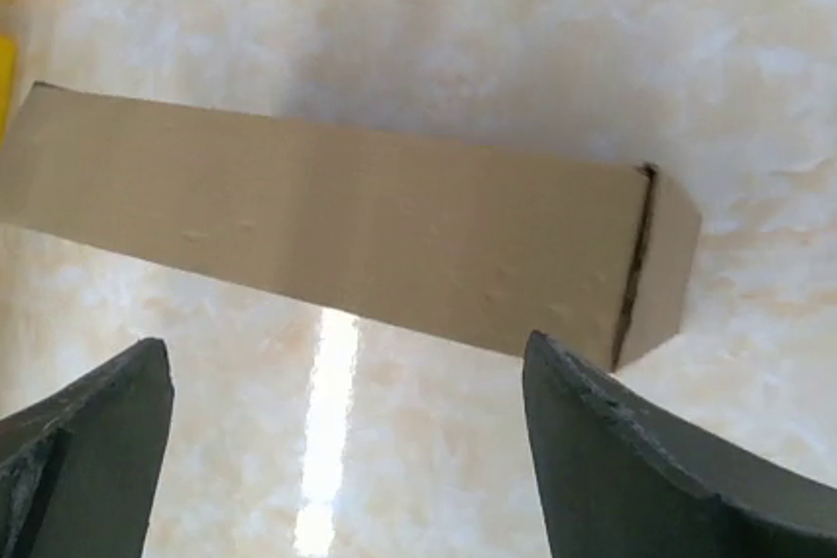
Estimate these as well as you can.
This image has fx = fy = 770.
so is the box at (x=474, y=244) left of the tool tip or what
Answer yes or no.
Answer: No
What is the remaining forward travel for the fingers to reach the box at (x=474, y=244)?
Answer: About 7.0 cm
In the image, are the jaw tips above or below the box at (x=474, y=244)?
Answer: Below
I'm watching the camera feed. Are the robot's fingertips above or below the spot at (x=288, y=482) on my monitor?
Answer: Above
